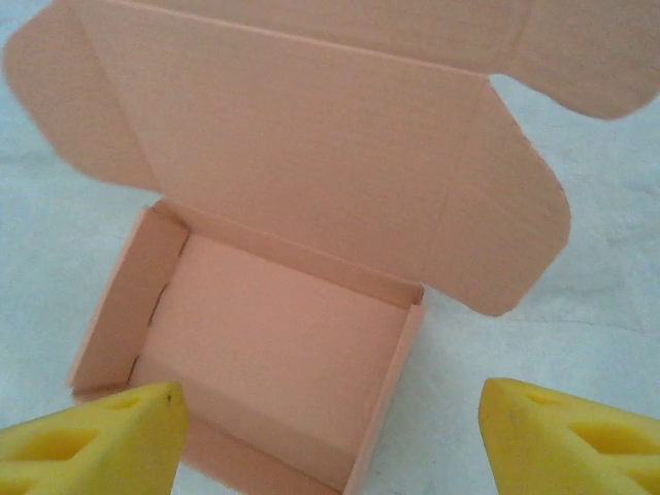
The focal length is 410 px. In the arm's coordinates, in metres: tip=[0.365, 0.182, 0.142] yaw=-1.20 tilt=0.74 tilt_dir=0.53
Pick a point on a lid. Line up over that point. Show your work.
Lid: at (342, 128)
Spot straight below the gripper: (366, 378)
Error right in the image ≈ 0.003 m
Error up in the image ≈ 0.078 m
Image right, in the arm's axes = (cos(yaw), sin(yaw)) = (cos(-1.20), sin(-1.20)) = (0.362, -0.932)
Image up, in the arm's axes = (-sin(yaw), cos(yaw)) = (0.932, 0.362)
Move = error right × image right + error up × image up = 0.003 × (0.362, -0.932) + 0.078 × (0.932, 0.362) = (0.074, 0.025) m
Target = tip + move = (0.365, 0.182) + (0.074, 0.025) = (0.439, 0.207) m
Distance to move = √(0.074² + 0.025²) = 0.078 m
Lined up to begin with (within 0.02 m)? 0.078 ≥ 0.02, so no
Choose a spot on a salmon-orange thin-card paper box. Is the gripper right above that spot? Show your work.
Salmon-orange thin-card paper box: at (333, 152)
Spot straight below the gripper: (366, 378)
Error right in the image ≈ -0.002 m
Error up in the image ≈ 0.076 m
Image right, in the arm's axes = (cos(yaw), sin(yaw)) = (cos(-1.20), sin(-1.20)) = (0.362, -0.932)
Image up, in the arm's axes = (-sin(yaw), cos(yaw)) = (0.932, 0.362)
Move = error right × image right + error up × image up = -0.002 × (0.362, -0.932) + 0.076 × (0.932, 0.362) = (0.070, 0.029) m
Target = tip + move = (0.365, 0.182) + (0.070, 0.029) = (0.435, 0.211) m
Distance to move = √(0.070² + 0.029²) = 0.076 m
Lined up (within 0.02 m)? 0.076 ≥ 0.02, so no
